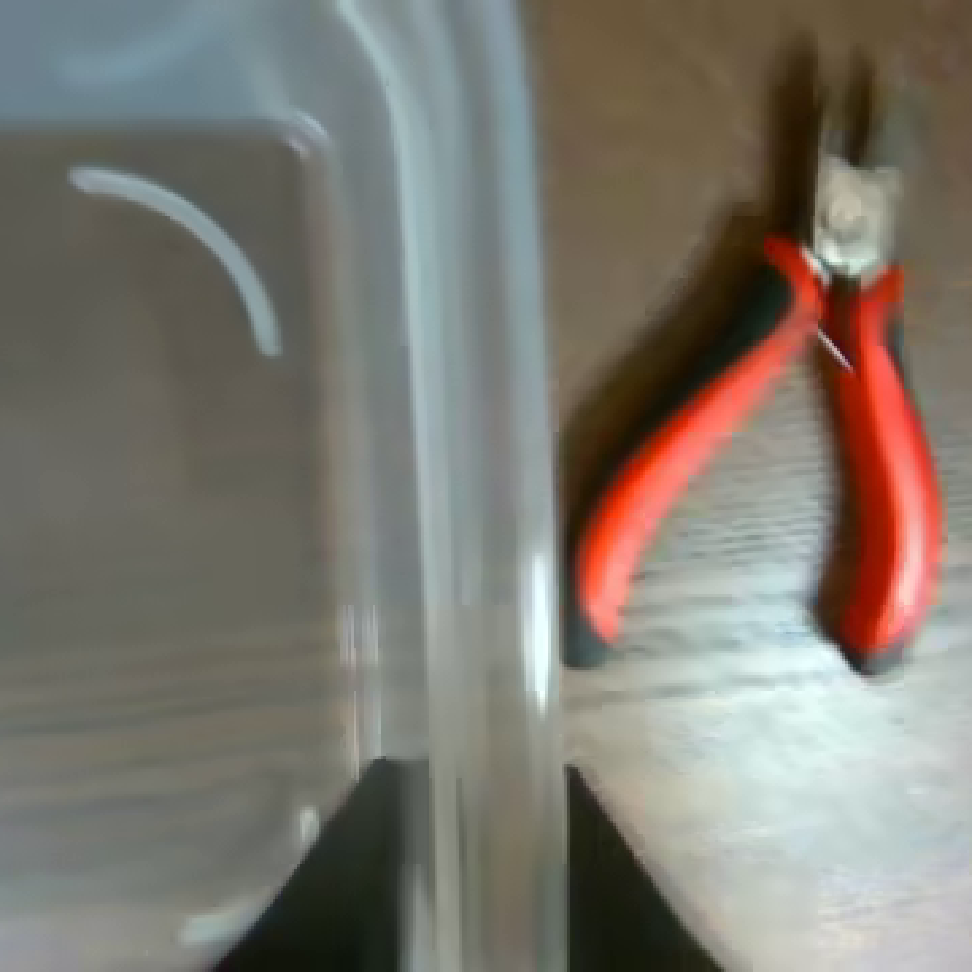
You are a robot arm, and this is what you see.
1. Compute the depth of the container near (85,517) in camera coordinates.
15.1 cm
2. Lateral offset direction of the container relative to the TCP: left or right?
left
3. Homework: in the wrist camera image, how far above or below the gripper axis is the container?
0.3 cm up
